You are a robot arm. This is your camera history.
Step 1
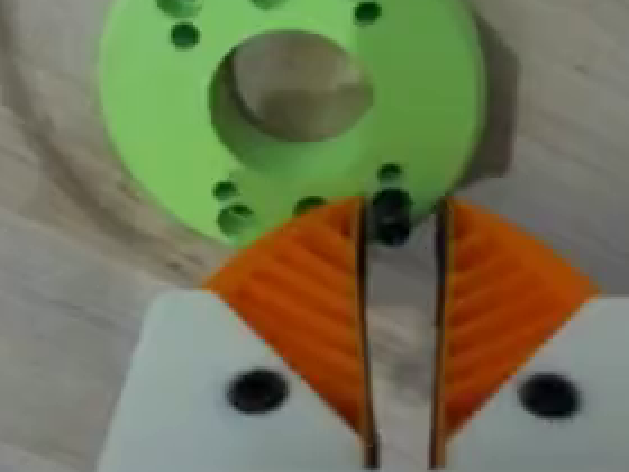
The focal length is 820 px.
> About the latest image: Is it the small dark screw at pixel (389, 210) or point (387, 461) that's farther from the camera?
That would be point (387, 461).
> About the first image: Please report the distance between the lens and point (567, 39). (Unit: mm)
About 190 millimetres.
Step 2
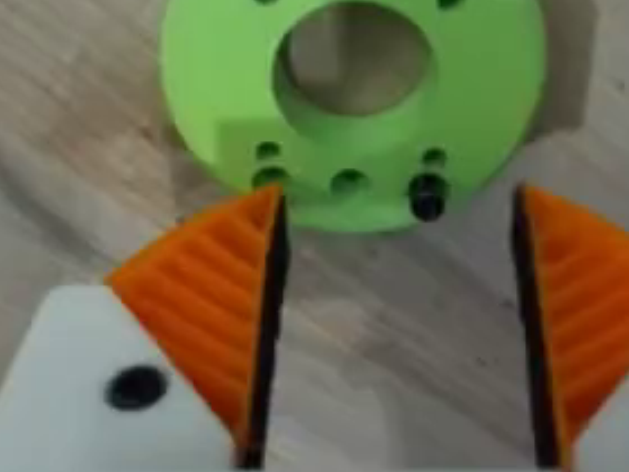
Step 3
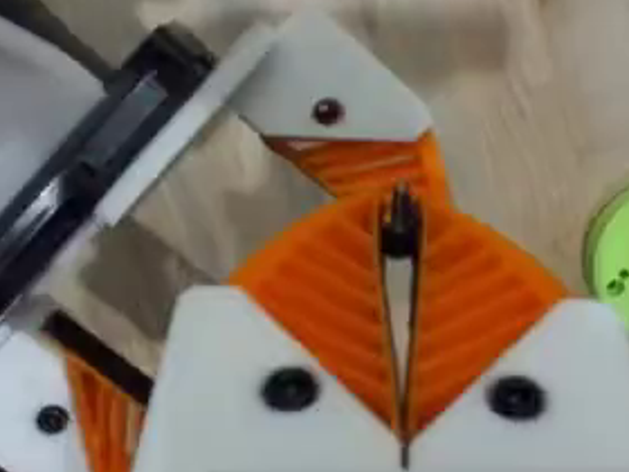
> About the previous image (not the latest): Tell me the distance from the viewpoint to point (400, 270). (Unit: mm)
Somewhere near 240 millimetres.
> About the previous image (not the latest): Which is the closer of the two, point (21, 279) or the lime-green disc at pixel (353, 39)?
The closer one is the lime-green disc at pixel (353, 39).
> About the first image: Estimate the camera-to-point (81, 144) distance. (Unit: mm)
Roughly 219 millimetres.
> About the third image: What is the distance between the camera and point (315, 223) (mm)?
It's roughly 179 millimetres from the lens.
